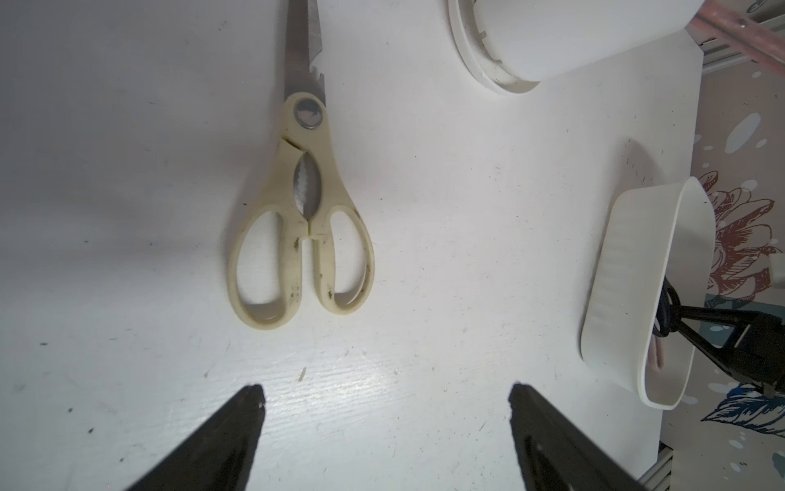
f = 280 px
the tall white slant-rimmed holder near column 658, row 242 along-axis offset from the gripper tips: 19.4 cm
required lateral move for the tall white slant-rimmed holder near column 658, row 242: right
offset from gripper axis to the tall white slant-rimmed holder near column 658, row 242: 28.4 cm right, 4.4 cm down
